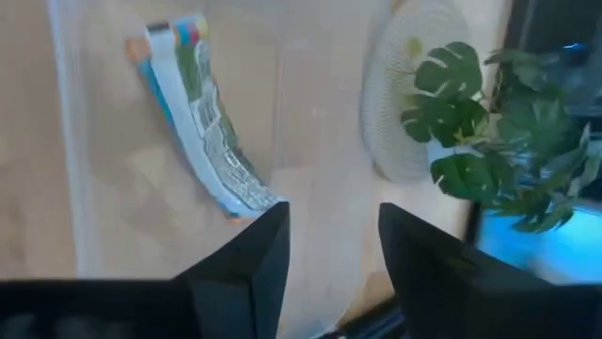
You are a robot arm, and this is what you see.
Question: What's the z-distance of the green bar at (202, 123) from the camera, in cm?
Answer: 17.1

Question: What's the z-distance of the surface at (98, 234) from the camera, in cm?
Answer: 16.9

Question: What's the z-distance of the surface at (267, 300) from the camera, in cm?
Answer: 8.2

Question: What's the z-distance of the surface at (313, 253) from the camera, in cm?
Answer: 27.5

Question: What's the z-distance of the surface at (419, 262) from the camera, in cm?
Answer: 7.7

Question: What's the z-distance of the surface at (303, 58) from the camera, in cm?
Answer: 22.7

